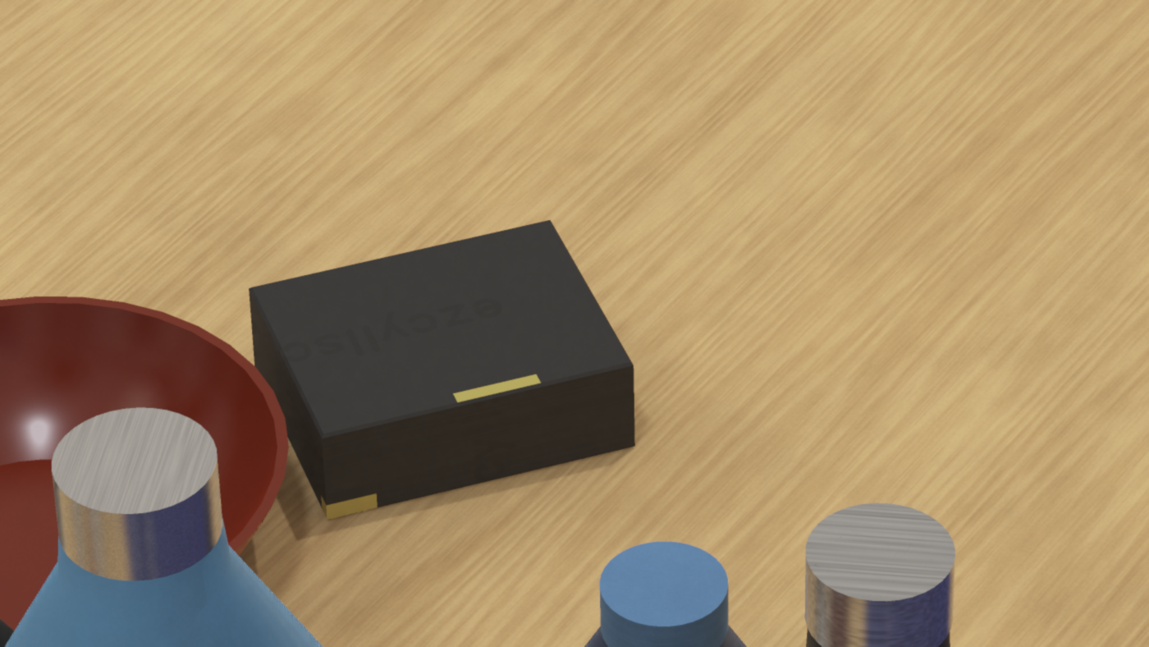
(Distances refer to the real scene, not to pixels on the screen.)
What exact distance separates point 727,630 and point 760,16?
1.349 ft

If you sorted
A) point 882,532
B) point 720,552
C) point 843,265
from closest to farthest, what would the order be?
1. point 882,532
2. point 720,552
3. point 843,265

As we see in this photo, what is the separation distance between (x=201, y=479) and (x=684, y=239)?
0.57 meters

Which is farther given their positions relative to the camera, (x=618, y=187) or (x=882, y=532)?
(x=618, y=187)

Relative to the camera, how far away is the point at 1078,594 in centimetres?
136.4

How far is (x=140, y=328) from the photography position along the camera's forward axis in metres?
1.41

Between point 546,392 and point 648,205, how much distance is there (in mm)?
125

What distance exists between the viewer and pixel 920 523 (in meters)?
1.03

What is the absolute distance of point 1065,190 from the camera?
1.50 meters

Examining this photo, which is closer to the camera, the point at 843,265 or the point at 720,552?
the point at 720,552

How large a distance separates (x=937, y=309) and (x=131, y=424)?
55.5 centimetres

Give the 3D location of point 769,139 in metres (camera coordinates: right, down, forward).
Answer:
(0.058, -0.054, 1.526)

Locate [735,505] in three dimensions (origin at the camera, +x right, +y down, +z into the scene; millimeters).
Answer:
(44, 49, 1396)

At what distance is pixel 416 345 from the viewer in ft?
4.61

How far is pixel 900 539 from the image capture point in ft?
3.38

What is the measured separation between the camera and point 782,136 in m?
1.53

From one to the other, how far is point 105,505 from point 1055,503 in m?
0.52

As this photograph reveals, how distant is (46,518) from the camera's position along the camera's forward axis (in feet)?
4.56

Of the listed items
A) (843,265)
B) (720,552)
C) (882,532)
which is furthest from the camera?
(843,265)

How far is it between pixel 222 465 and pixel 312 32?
0.23 meters

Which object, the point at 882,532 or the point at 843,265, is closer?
the point at 882,532

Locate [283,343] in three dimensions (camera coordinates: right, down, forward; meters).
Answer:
(-0.080, 0.006, 1.406)

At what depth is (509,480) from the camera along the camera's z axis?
1.41m
